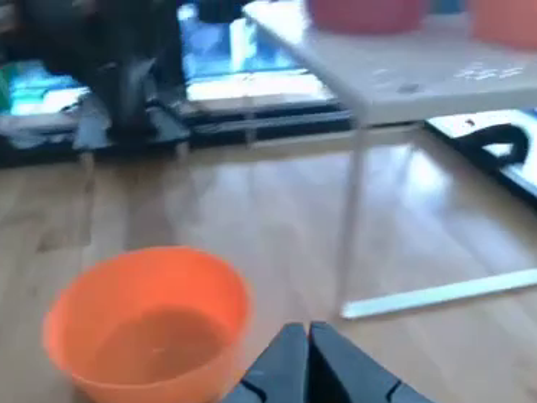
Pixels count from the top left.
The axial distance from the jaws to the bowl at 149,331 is 0.19 m.
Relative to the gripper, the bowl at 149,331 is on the left.
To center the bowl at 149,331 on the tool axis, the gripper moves 0.09 m to the left and 0.10 m down.
